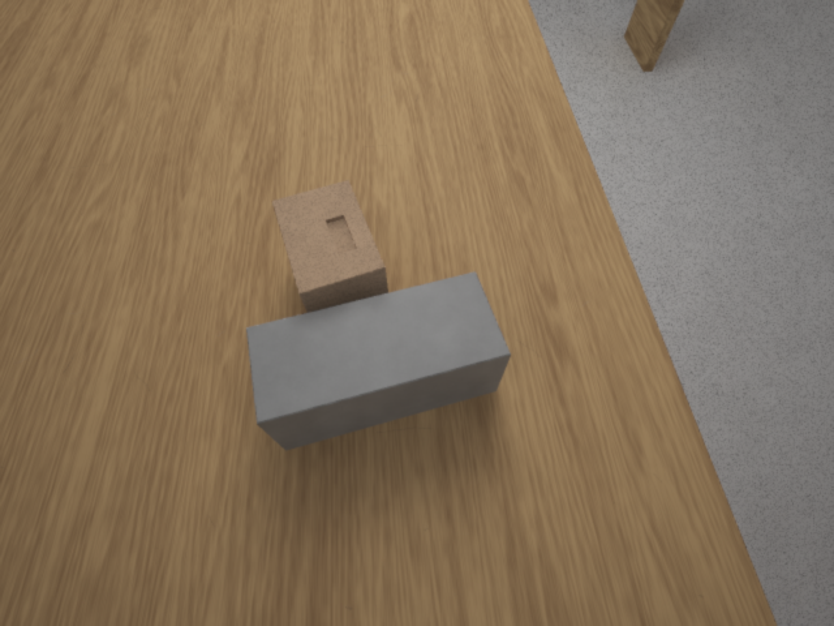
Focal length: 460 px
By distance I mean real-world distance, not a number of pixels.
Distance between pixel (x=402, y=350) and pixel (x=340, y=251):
8 centimeters
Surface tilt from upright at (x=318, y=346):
90 deg
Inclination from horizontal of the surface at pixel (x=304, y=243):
0 deg
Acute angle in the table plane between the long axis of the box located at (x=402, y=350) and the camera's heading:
75 deg
